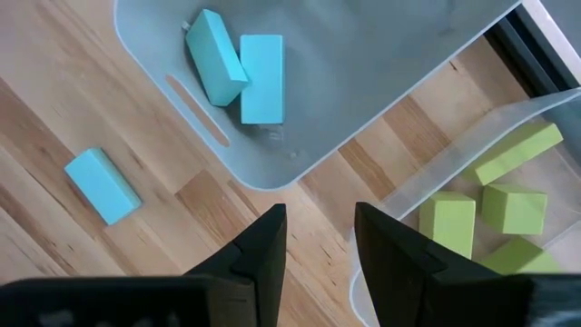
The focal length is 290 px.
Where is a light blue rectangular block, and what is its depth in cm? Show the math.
Location: (260, 46)
Endpoints: (262, 35), (262, 123)
Span in the image = 123 − 35 = 88 px
Actual span ≈ 6.0 cm
Distance = focal length × actual span / span in the image = 290 × 6.0 / 88 = 19.8 cm
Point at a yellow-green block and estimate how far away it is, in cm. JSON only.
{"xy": [448, 209], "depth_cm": 21.2}
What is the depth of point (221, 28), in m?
0.206
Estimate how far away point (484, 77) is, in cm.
22.9
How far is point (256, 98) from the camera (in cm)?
20.6
